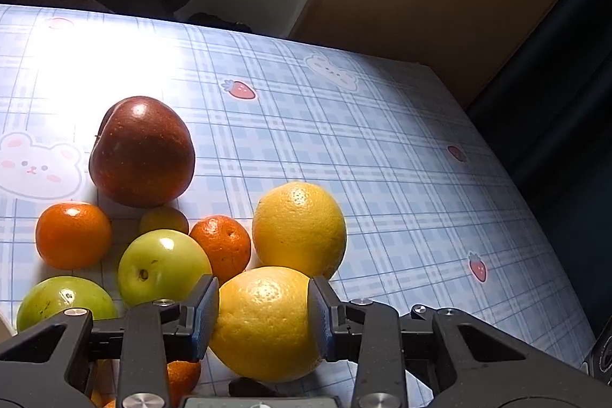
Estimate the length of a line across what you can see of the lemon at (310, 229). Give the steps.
True span ~ 5.3 cm
Opposite edges: (253, 214), (346, 239)
Span in the image = sqrt((346 - 253)**2 + (239 - 214)**2) = 96 px
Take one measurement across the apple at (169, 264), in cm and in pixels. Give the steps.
True span ~ 4.3 cm
Opposite edges: (117, 270), (209, 260)
Span in the image = sqrt((209 - 117)**2 + (270 - 260)**2) = 93 px
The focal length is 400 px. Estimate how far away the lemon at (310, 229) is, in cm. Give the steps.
Distance from the camera = focal length * true span / span in the image = 400 * 5.3 / 96 = 22.1 cm
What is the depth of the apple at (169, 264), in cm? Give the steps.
Distance from the camera = focal length * true span / span in the image = 400 * 4.3 / 93 = 18.5 cm
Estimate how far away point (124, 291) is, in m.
0.172
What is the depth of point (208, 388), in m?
0.180
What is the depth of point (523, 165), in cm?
52.1
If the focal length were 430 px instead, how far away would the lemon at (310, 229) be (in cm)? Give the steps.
Distance from the camera = focal length * true span / span in the image = 430 * 5.3 / 96 = 23.7 cm
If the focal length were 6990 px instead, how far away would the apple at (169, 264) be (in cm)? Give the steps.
Distance from the camera = focal length * true span / span in the image = 6990 * 4.3 / 93 = 323.2 cm
